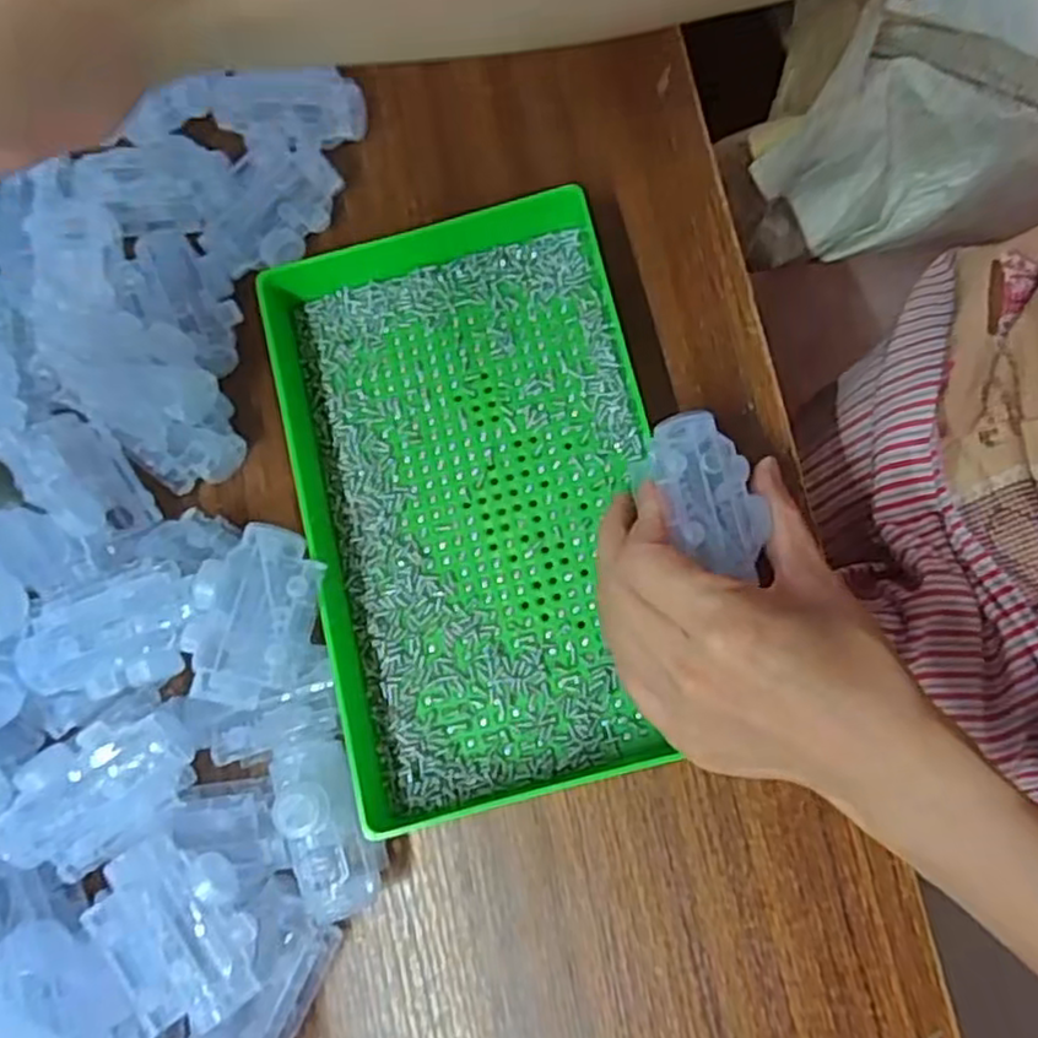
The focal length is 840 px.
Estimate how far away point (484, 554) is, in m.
0.341
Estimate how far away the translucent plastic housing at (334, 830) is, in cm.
32.4
